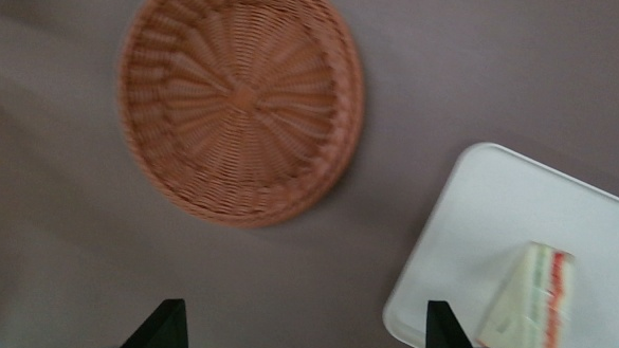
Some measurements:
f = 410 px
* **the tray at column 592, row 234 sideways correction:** right 30 cm
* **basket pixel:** column 241, row 90
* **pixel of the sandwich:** column 531, row 303
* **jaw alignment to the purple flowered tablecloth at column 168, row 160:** no purple flowered tablecloth in this image
